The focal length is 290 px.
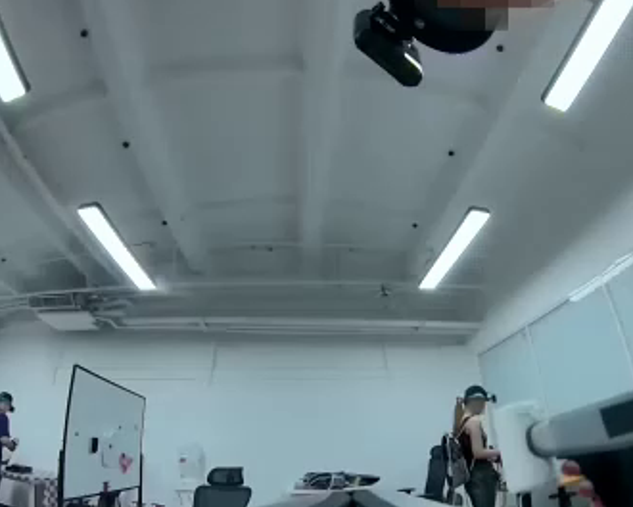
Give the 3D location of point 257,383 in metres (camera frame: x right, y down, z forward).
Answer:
(-0.766, 1.587, 3.346)

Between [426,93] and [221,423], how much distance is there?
12.999 feet

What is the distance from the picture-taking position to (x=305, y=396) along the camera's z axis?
128.60 inches

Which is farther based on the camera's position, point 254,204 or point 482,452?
point 254,204

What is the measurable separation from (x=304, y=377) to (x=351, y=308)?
122.2 centimetres

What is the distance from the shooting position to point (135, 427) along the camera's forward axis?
2.080 metres

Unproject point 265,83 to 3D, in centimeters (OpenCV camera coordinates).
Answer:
(-40.3, -135.2, 227.4)

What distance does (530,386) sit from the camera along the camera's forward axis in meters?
2.405

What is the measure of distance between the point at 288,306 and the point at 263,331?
2.371ft

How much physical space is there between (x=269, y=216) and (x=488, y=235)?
2.637 m

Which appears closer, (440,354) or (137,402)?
(137,402)

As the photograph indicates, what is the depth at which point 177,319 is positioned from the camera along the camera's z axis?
10.662 ft

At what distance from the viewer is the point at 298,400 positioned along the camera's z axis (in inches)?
127.05

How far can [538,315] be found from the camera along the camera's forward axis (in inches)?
98.98

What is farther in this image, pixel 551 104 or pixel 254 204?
pixel 254 204

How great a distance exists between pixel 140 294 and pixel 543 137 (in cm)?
480.2

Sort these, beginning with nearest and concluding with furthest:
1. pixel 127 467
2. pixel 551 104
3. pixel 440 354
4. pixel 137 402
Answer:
1. pixel 551 104
2. pixel 127 467
3. pixel 137 402
4. pixel 440 354

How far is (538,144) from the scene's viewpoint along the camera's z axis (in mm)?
2322

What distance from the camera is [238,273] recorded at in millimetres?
4223

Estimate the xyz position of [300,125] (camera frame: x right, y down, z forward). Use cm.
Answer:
(-14.8, -111.7, 257.5)

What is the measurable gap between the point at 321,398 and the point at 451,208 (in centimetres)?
272.1

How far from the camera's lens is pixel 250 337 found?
3751 mm

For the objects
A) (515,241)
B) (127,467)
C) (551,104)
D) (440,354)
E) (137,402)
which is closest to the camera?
(551,104)
